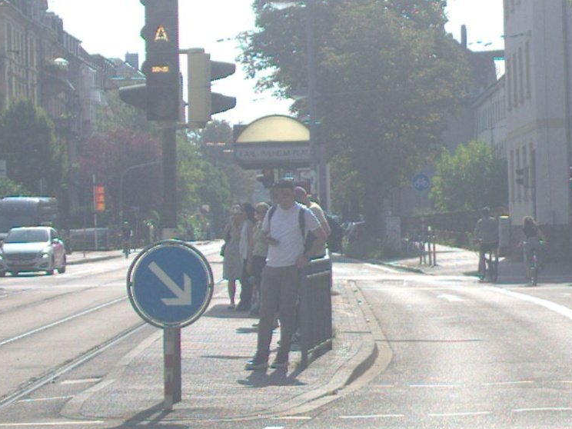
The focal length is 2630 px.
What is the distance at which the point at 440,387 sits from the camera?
23392 millimetres

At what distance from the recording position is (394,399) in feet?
71.1

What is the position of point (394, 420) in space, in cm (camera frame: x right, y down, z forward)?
(80, 152, 1951)

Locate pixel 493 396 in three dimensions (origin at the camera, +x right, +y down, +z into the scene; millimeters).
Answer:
(1748, 1527, 22165)

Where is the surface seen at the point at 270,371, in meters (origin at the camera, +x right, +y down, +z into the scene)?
(-0.14, 1.44, 24.30)

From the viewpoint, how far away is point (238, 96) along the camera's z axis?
20.8 meters

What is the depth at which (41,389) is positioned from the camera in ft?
77.5

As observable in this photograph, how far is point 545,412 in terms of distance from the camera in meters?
20.0

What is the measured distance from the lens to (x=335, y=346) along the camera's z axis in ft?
82.8

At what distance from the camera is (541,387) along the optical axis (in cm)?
2312

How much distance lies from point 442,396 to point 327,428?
332 centimetres

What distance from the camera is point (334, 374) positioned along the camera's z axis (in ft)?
79.2

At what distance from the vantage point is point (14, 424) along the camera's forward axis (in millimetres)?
19405
